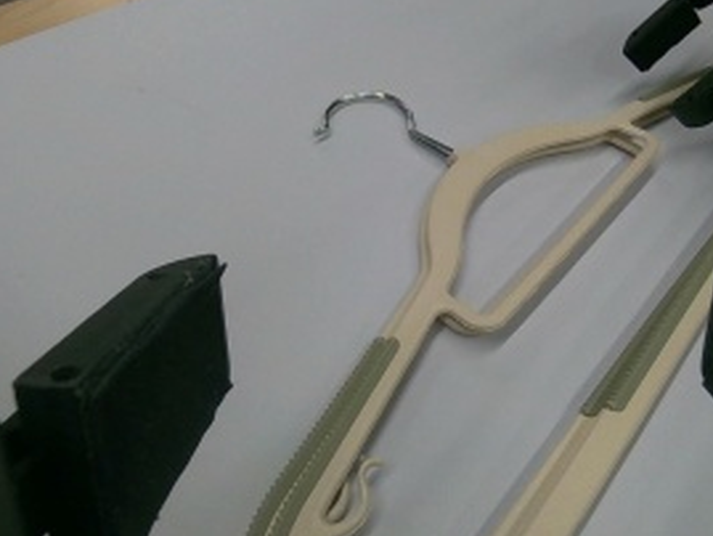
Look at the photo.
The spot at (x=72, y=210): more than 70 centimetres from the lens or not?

No

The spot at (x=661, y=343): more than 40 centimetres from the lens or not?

No

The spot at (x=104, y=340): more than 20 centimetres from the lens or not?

No

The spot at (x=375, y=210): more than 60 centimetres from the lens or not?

No

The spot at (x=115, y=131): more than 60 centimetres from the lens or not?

No

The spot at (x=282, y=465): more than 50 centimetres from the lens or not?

No

